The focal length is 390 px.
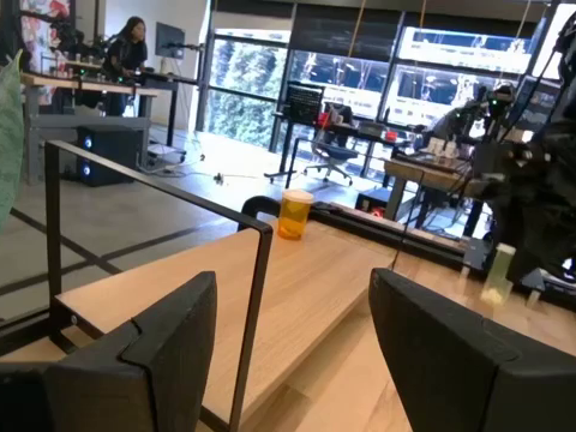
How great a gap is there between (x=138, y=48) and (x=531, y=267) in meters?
3.42

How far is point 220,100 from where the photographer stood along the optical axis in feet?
15.04

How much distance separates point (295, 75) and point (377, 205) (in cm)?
212.0

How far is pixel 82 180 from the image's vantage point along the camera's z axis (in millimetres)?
3162

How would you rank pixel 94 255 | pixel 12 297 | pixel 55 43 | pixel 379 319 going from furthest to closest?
pixel 55 43
pixel 94 255
pixel 12 297
pixel 379 319

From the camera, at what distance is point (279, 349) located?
324 millimetres

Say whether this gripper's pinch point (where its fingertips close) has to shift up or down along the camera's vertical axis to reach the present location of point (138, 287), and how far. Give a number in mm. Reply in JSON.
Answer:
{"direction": "down", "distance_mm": 49}

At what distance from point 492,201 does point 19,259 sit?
233.1cm

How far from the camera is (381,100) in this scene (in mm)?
4015

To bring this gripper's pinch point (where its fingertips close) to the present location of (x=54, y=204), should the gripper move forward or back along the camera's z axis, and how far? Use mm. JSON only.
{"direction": "forward", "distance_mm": 199}

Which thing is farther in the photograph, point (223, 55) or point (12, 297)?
point (223, 55)

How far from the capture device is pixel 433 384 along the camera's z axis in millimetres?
77

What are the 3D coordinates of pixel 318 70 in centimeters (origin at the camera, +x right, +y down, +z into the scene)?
(31.3, -153.1, 412.3)

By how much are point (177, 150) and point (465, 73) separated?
2959mm

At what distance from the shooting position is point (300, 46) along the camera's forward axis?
13.553 ft

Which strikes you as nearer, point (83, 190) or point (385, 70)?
point (83, 190)

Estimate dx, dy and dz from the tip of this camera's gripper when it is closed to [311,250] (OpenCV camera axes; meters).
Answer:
(0.031, 0.028, 0.443)

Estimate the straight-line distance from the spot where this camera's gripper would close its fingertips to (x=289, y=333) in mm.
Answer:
256

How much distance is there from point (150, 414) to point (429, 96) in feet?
13.89

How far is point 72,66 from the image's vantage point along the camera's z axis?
294.2cm

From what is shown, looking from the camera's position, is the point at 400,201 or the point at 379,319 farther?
the point at 400,201

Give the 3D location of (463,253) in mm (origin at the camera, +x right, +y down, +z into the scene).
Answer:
(331, 72, 760)

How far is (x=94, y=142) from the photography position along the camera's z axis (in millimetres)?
3004

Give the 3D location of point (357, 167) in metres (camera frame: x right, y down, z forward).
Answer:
(0.707, -0.506, 4.118)

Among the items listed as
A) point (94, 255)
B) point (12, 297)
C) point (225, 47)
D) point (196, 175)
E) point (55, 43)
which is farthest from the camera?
point (225, 47)

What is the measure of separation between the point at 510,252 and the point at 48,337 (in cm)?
46.2

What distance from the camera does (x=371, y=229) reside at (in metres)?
0.80
